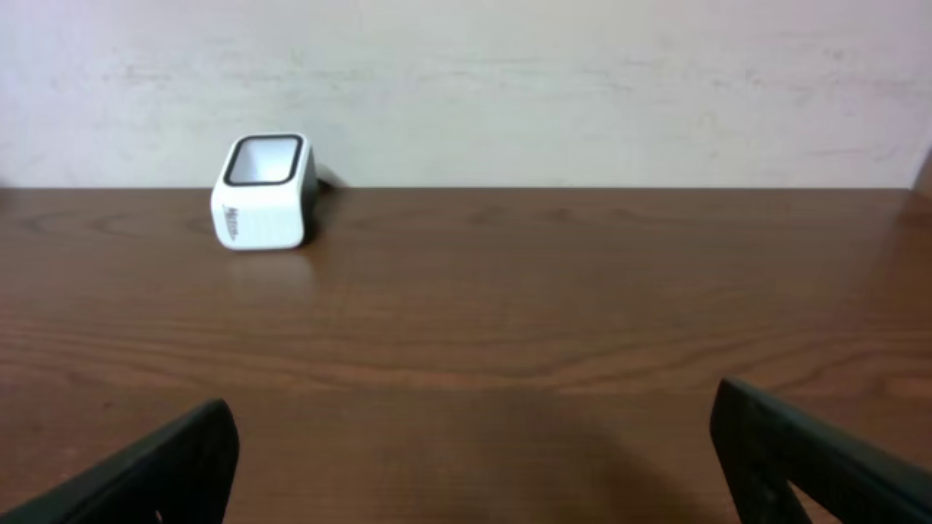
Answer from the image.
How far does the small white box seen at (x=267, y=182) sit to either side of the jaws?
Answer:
Best guess: 192 mm to the left.
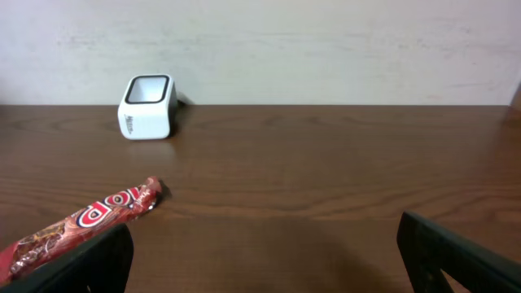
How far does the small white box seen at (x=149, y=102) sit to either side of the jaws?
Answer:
Best guess: 191 mm to the left.
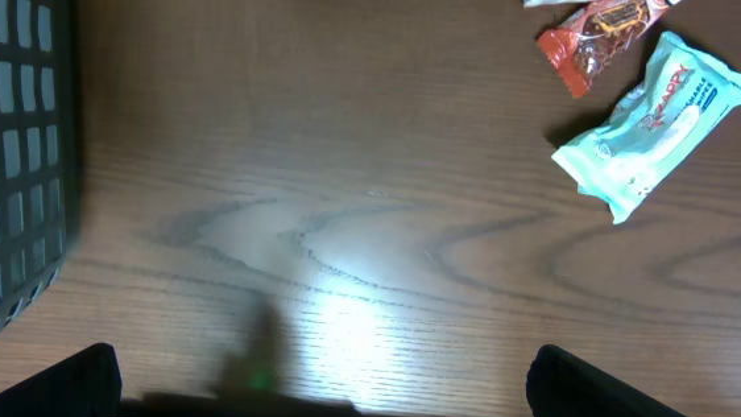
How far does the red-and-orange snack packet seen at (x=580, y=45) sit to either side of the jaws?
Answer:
Best guess: 180 mm to the right.
